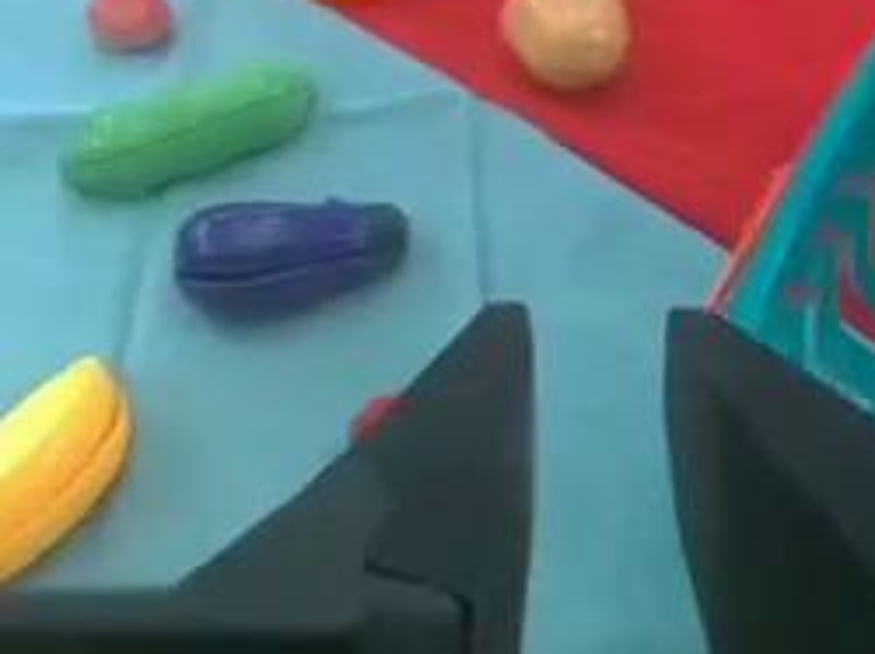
Jaw opening for the green toy @ (211, 120)? Roughly is fine. Tell me briefly.
About 3 centimeters.
Where along the depth axis is the green toy @ (211, 120), counting from the camera? Roughly is fine. Tell me briefly.
Estimated at 39 centimeters.
What's the end-to-end length of the green toy @ (211, 120)? Roughly is fine. Tell me briefly.
About 9 centimeters, I think.
